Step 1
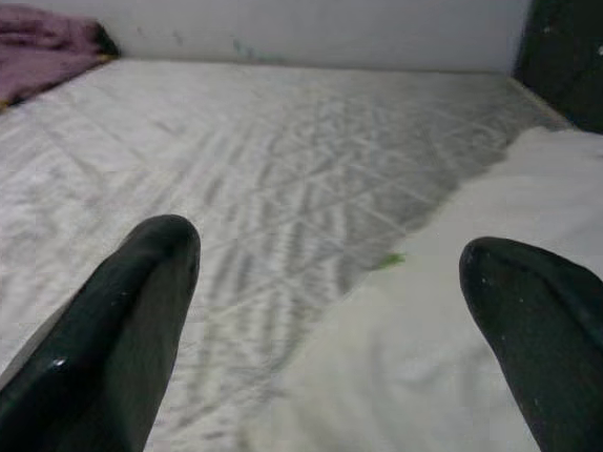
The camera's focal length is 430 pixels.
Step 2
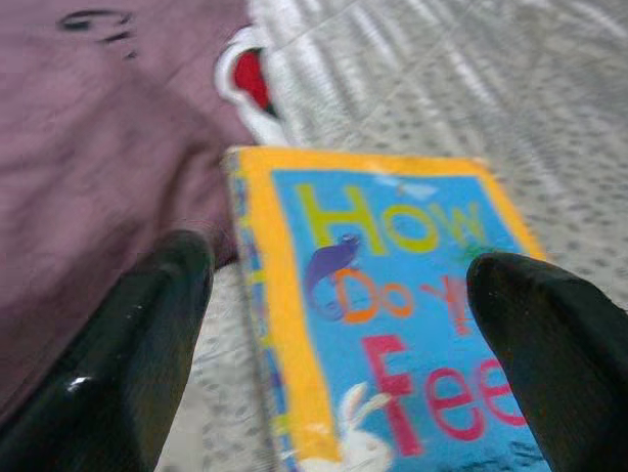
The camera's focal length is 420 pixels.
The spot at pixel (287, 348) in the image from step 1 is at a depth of 43 cm.
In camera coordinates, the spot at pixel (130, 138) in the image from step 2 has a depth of 16 cm.
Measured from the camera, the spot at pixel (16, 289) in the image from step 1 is 49 cm away.
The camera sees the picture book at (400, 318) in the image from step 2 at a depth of 18 cm.
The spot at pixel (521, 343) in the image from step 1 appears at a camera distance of 8 cm.
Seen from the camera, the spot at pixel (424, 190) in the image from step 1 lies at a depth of 70 cm.
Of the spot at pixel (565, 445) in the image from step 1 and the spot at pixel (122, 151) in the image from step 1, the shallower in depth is the spot at pixel (565, 445) in the image from step 1.
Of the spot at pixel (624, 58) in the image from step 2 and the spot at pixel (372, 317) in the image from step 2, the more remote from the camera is the spot at pixel (624, 58) in the image from step 2.
